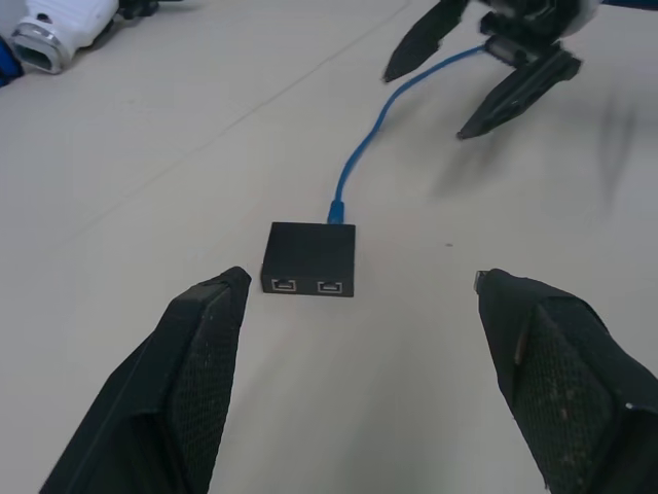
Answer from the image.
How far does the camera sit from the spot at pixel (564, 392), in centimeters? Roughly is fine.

roughly 6 centimeters

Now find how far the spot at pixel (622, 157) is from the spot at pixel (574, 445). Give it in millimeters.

roughly 331 millimeters

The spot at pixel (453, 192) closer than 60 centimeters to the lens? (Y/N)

Y

